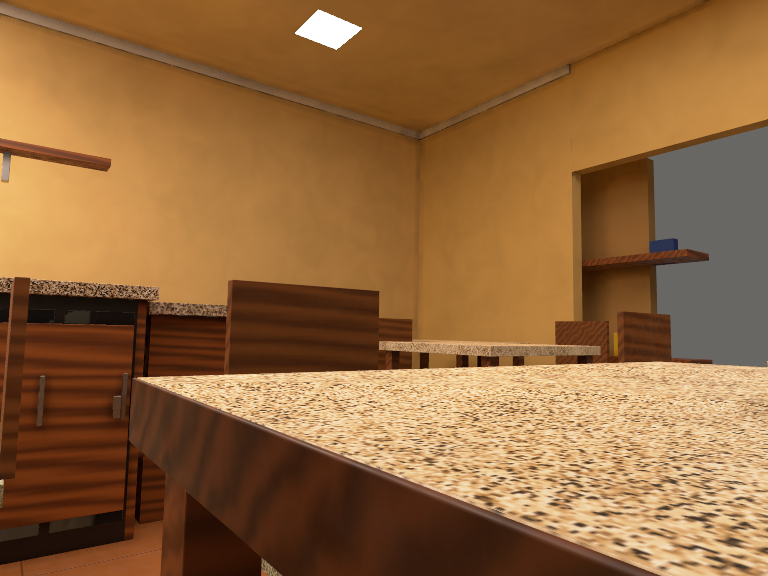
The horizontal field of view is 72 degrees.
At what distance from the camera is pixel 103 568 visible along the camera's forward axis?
1734 mm

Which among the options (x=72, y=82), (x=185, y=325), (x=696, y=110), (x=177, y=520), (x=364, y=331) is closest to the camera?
(x=177, y=520)

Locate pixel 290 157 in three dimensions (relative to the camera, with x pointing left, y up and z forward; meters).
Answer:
(0.862, 1.203, 4.861)

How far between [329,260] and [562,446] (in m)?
4.864

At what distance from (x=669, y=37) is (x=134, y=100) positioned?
394.6 cm

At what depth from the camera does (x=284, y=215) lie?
4790 mm

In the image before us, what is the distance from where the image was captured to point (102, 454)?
191.9cm

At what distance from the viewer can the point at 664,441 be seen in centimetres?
24.0

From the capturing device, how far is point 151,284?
4088 millimetres

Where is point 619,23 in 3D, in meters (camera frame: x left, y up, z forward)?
(-1.662, 1.867, 3.720)

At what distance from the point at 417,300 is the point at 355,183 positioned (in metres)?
1.397

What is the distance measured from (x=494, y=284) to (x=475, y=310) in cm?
33.0

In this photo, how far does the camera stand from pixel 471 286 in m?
5.022

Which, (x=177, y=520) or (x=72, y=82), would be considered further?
(x=72, y=82)

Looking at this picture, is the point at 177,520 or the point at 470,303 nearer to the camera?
the point at 177,520

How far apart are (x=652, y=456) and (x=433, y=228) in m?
5.377

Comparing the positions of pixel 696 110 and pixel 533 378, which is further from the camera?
pixel 696 110

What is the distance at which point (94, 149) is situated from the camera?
3910 millimetres

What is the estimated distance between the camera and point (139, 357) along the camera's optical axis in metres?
2.030

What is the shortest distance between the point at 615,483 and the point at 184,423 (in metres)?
0.285

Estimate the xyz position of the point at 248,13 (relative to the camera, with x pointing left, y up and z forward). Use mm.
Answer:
(948, 1920, 3687)

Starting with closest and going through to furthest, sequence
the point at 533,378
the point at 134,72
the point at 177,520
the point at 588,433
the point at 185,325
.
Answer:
the point at 588,433 → the point at 177,520 → the point at 533,378 → the point at 185,325 → the point at 134,72

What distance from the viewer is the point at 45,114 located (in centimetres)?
374.0
